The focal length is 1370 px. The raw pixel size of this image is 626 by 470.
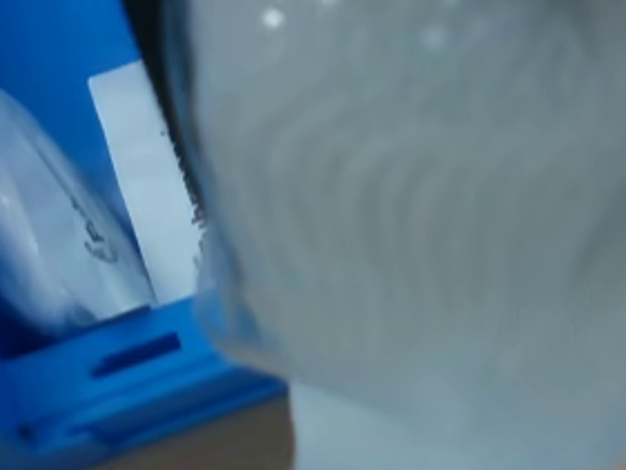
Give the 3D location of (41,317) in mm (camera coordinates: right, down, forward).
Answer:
(-63, 19, 319)

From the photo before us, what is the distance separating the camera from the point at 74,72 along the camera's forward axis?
1.279 ft

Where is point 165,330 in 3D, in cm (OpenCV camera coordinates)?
(-3.3, 2.2, 31.2)

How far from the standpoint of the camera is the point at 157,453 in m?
0.361

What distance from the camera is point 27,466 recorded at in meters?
0.320

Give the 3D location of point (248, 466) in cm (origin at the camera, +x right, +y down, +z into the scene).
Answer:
(-1.7, 6.1, 35.6)

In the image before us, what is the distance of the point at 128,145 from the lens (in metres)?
0.349

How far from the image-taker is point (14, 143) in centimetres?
32.2

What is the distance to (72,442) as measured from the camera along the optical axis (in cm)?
30.9

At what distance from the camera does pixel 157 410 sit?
32.3cm

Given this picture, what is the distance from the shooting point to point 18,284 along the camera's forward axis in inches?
12.56

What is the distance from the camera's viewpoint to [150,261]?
1.105 feet
